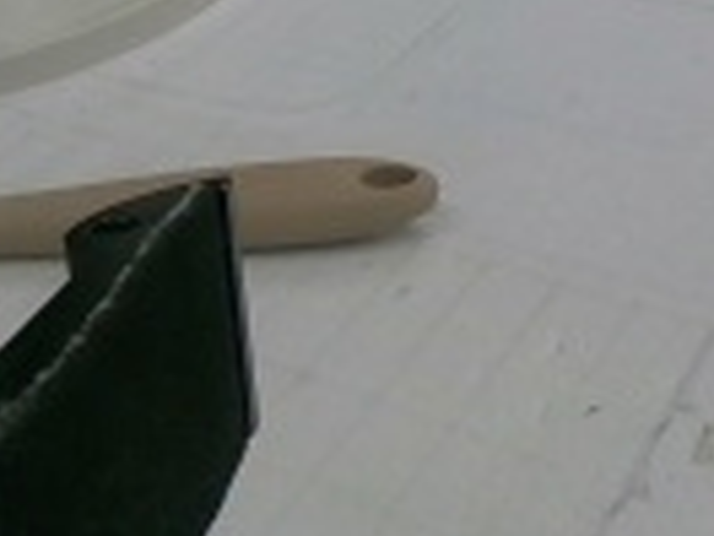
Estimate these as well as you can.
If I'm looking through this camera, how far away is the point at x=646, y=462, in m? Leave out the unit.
0.228
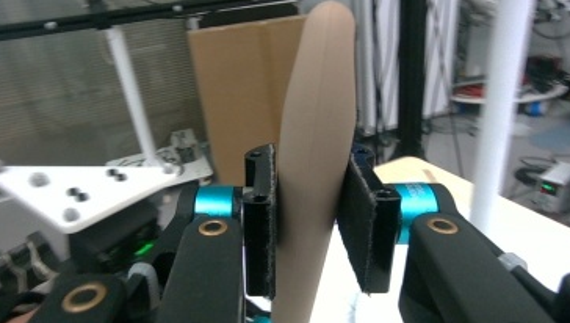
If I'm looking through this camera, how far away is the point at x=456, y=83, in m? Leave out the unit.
2.694
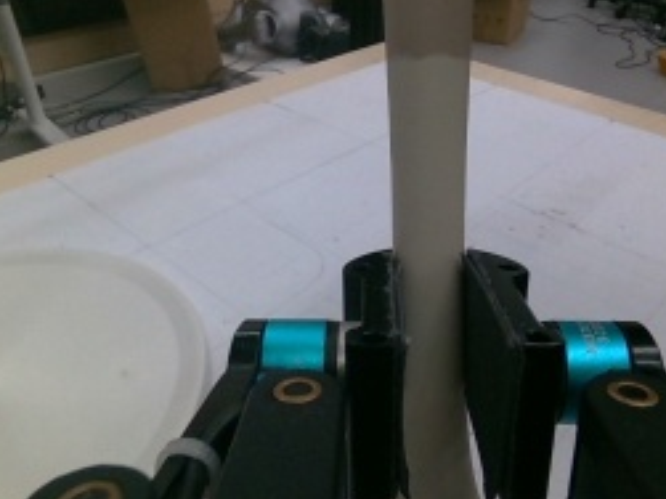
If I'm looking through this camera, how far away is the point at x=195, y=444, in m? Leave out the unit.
0.068
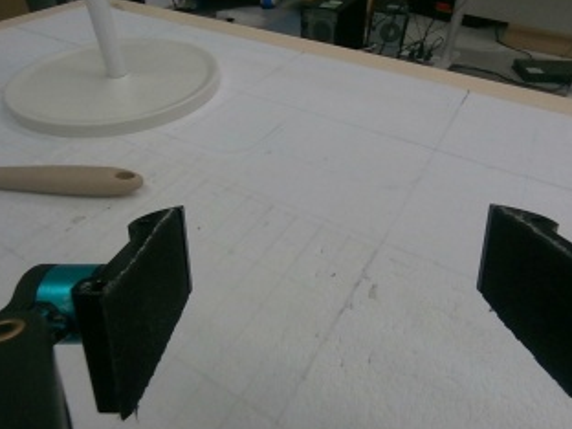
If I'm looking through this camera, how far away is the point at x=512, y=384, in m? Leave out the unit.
0.188
